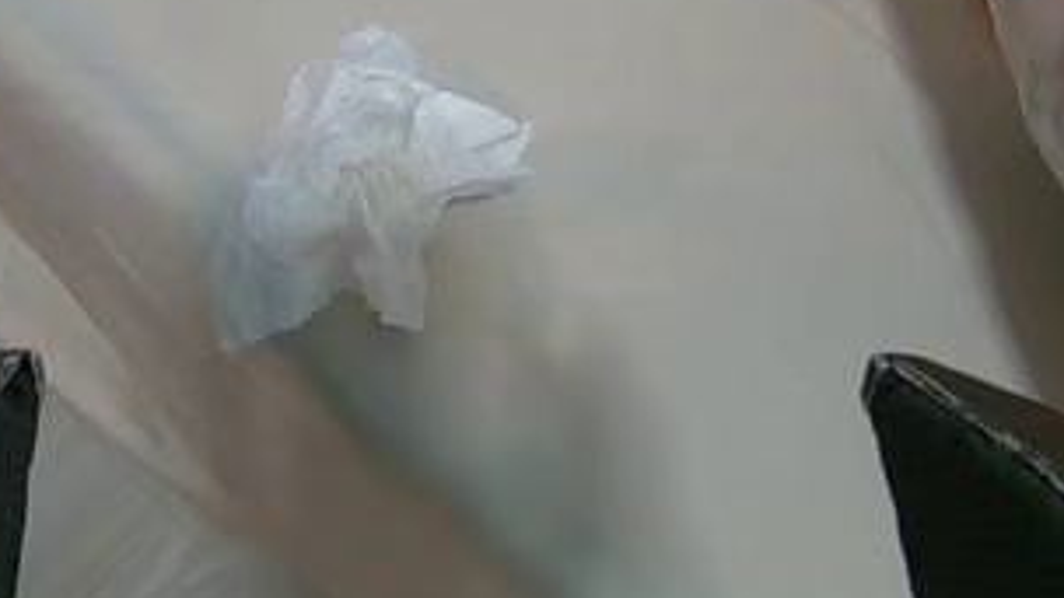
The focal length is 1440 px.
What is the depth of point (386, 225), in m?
0.302
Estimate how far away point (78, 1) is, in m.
0.350
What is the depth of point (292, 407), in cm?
33.4
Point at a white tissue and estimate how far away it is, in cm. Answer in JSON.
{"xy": [383, 148], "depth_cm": 30.5}
